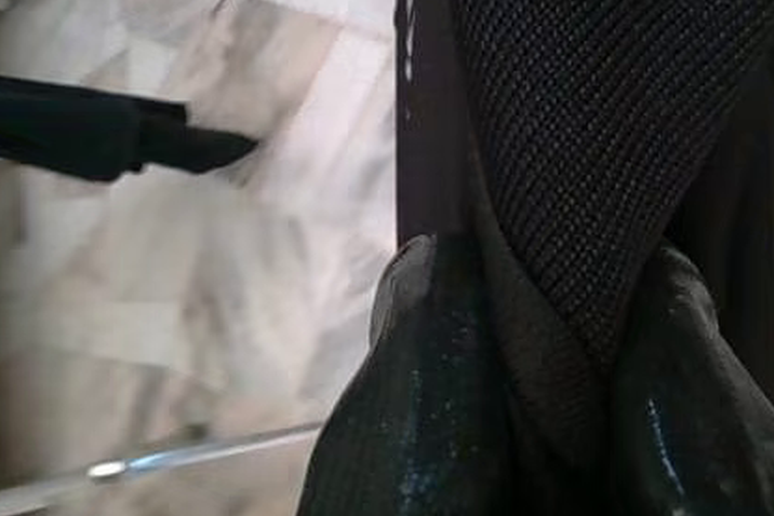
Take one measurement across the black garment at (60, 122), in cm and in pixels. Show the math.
Real size ≈ 10.7 cm
Opposite edges: (53, 170), (67, 85)
Apparent size = √((67 - 53)² + (170 - 85)²) = 86 px
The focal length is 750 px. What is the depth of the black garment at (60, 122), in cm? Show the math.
Distance from the camera = focal length · real size / apparent size = 750 · 10.7 / 86 = 93.3 cm
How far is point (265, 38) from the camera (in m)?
1.206
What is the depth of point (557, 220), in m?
0.062
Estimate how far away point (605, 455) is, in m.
0.063
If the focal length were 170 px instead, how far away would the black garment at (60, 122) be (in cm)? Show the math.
Distance from the camera = focal length · real size / apparent size = 170 · 10.7 / 86 = 21.2 cm
